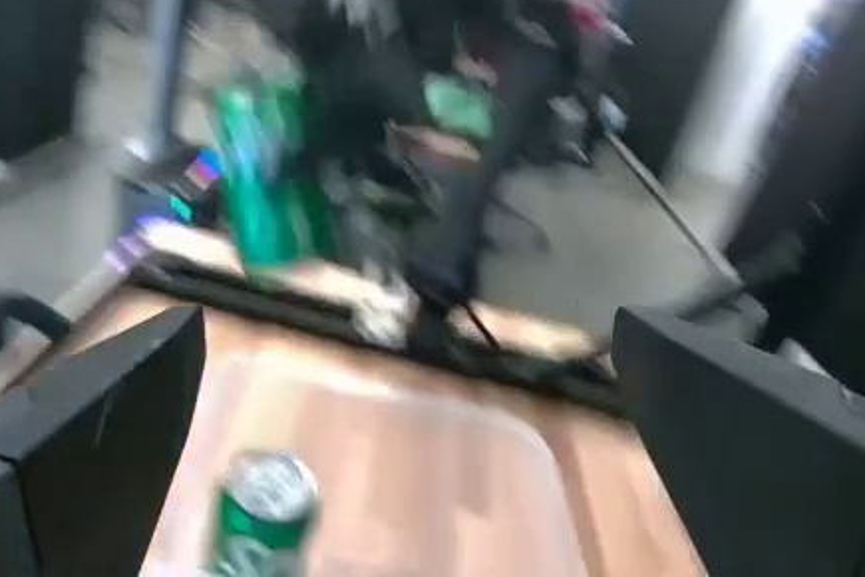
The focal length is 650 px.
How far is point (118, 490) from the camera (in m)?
0.076
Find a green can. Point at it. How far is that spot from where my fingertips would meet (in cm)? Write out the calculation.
Where the fingertips would meet: pixel (419, 337), depth ~ 11.0 cm
Green can: pixel (269, 494), depth ~ 39.1 cm
Ahead = object depth - fingertip depth = 39.1 - 11.0 = 28.1 cm
Right of the fingertips ~ -6.5 cm
Down from the fingertips ~ 14.5 cm
Distance = sqrt(ahead**2 + right**2 + down**2) = sqrt(28.1**2 + (-6.5)**2 + 14.5**2) = 32.3 cm
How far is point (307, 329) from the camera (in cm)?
77.7
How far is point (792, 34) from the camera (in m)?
4.419
